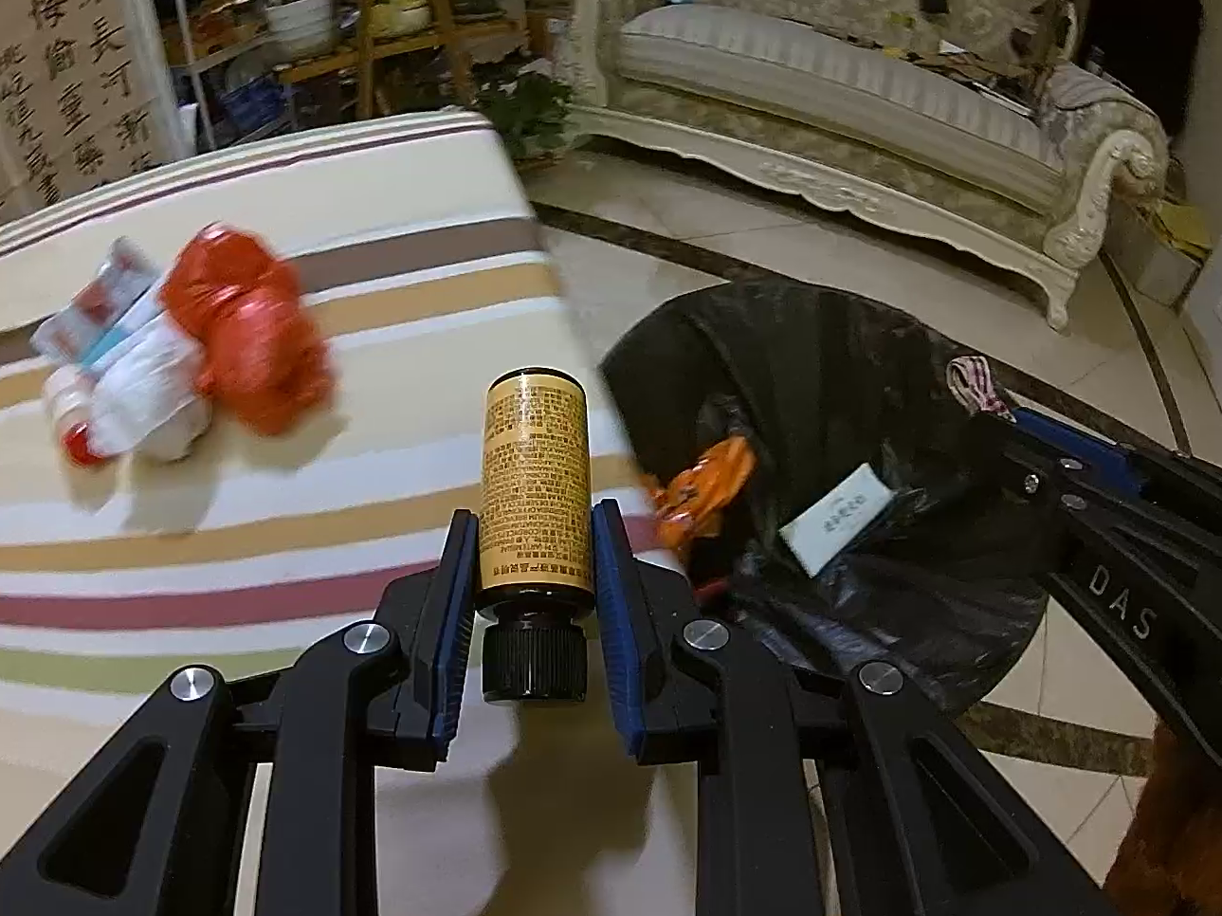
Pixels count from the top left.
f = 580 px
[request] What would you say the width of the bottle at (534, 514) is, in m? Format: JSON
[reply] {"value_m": 0.021}
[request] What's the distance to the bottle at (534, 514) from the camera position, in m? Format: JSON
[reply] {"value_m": 0.109}
